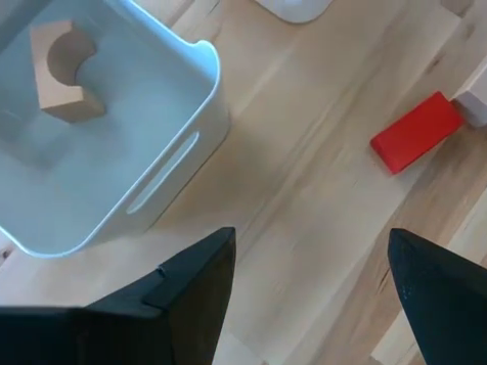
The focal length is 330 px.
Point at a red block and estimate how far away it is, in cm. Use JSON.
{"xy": [406, 139], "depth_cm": 23.5}
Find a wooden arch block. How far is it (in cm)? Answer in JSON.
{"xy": [61, 44], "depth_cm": 23.5}
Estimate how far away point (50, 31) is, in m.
0.23
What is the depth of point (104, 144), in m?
0.25
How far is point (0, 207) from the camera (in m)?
0.18
